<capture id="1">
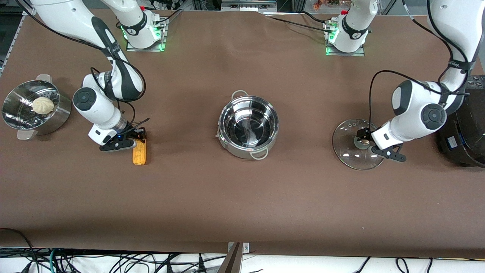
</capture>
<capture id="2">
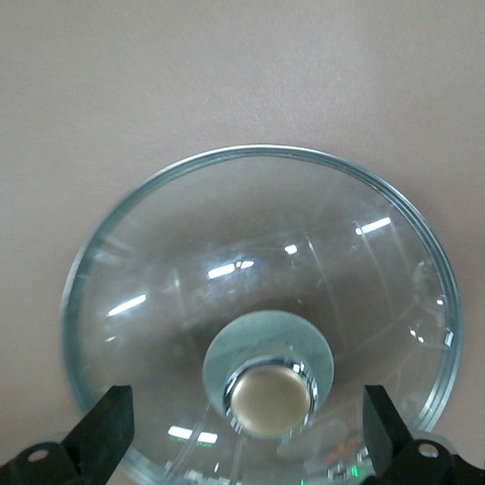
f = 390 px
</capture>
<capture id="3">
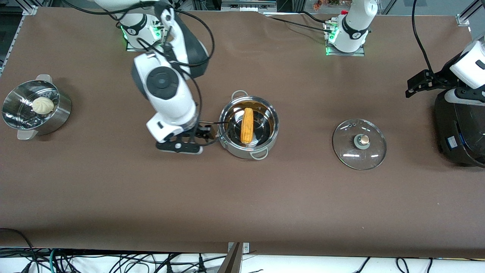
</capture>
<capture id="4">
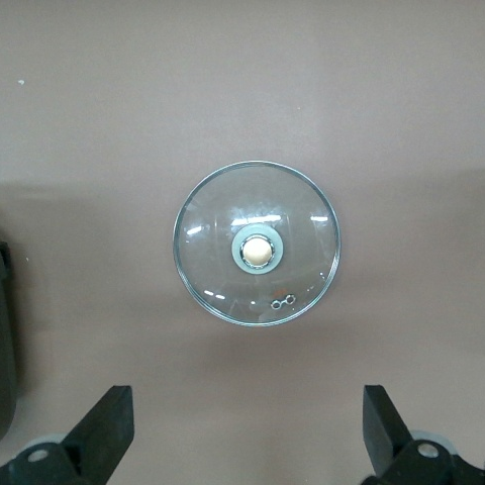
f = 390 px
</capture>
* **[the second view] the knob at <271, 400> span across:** 0.061 metres
